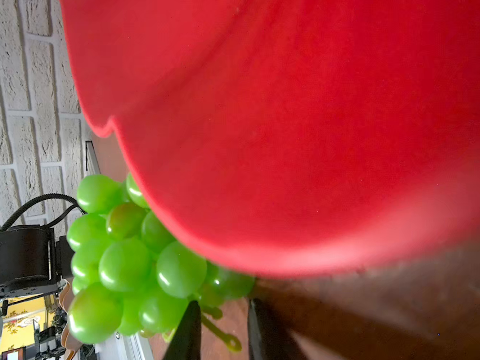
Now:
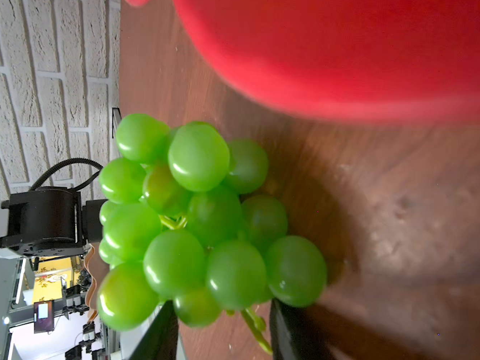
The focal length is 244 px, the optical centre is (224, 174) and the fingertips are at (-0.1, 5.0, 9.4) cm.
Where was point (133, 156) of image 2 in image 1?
[92, 209]
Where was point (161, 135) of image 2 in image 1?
[115, 187]
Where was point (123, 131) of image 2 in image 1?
[83, 190]
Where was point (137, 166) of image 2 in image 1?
[97, 217]
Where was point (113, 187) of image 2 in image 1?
[79, 239]
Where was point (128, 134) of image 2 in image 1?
[87, 193]
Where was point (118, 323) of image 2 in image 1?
[87, 335]
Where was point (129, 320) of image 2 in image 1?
[97, 331]
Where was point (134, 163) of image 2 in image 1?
[93, 215]
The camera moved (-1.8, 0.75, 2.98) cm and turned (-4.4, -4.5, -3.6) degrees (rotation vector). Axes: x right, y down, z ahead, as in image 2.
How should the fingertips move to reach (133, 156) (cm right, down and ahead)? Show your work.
Match in image 1: (92, 209)
Lens distortion: small, but non-square pixels can throw off triangulation
Depth by eye ≈ 9.8 cm
Right of the camera = (x − centre x) × depth / focal length = (133 − 224) × 9.8 / 244 = -3.7 cm
Down from the camera = (y − centre y) × depth / focal length = (156 − 174) × 9.8 / 244 = -0.7 cm
Offset = (right, down, depth) − fingertips = (-3.7, -0.7, 9.8) − (-0.1, 5.0, 9.4) = (-3.6, -5.7, 0.4) cm
Between the fingers? no
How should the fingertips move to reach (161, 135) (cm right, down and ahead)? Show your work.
Match in image 1: (115, 187)
Lens distortion: small, but non-square pixels can throw off triangulation
Depth by eye ≈ 10.1 cm
Right of the camera = (x − centre x) × depth / focal length = (161 − 224) × 10.1 / 244 = -2.6 cm
Down from the camera = (y − centre y) × depth / focal length = (135 − 174) × 10.1 / 244 = -1.6 cm
Offset = (right, down, depth) − fingertips = (-2.6, -1.6, 10.1) − (-0.1, 5.0, 9.4) = (-2.5, -6.6, 0.7) cm
Between the fingers? no
